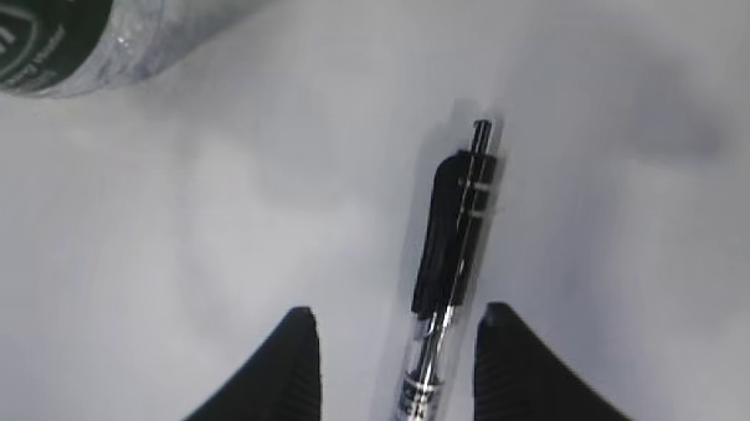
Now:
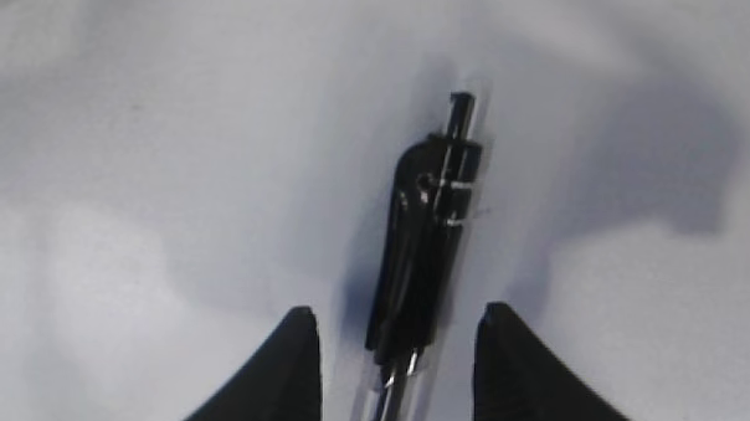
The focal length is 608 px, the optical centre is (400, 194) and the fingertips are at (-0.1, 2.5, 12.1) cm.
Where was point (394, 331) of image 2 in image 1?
[432, 295]
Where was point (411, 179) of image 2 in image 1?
[444, 181]
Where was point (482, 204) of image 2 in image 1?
[500, 203]
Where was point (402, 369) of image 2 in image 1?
[438, 322]
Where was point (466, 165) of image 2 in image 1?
[485, 172]
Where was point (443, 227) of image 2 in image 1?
[467, 217]
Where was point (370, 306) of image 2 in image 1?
[416, 278]
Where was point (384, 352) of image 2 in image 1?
[425, 311]
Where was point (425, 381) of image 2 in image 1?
[457, 339]
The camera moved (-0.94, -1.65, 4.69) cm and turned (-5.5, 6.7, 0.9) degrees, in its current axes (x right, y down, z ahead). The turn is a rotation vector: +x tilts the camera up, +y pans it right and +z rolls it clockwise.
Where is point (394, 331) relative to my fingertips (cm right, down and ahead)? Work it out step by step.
In image 1: (432, 295)
Lens distortion: small
Without the rotation = (432, 295) rotated by (5.5, -6.7, -0.9) degrees = (362, 236)
Shift in y = 236 - 331 = -95 px
Pixels from centre = 236 - 194 = 42 px
Depth = (focal length * move down - pixels from centre * move ahead) / shift = (608 * (-1.65) - 42 * 4.69) / (-95) = (-1003.2 - 196.98) / (-95) = -1200.18 / (-95) = 12.6 cm
Right of the camera = (x - centre x) * depth / focal length = (394 - 400) * 12.6 / 608 = -0.1 cm
Down from the camera = (y - centre y) * depth / focal length = (331 - 194) * 12.6 / 608 = 2.8 cm
From the fingertips = (right, down, depth) - fingertips = (-0.1, 2.8, 12.6) - (-0.1, 2.5, 12.1) = (0.0, 0.3, 0.5) cm
Between the fingers? yes
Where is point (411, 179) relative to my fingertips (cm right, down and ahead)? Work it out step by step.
In image 1: (444, 181)
Lens distortion: small
Without the rotation = (444, 181) rotated by (5.5, -6.7, -0.9) degrees = (372, 122)
Shift in y = 122 - 179 = -57 px
Pixels from centre = 122 - 194 = -72 px
Depth = (focal length * move down - pixels from centre * move ahead) / shift = (608 * (-1.65) - (-72) * 4.69) / (-57) = (-1003.2 - (-337.68)) / (-57) = -665.52 / (-57) = 11.7 cm
Right of the camera = (x - centre x) * depth / focal length = (411 - 400) * 11.7 / 608 = 0.2 cm
Down from the camera = (y - centre y) * depth / focal length = (179 - 194) * 11.7 / 608 = -0.3 cm
From the fingertips = (right, down, depth) - fingertips = (0.2, -0.3, 11.7) - (-0.1, 2.5, 12.1) = (0.3, -2.8, -0.4) cm
Between the fingers? no
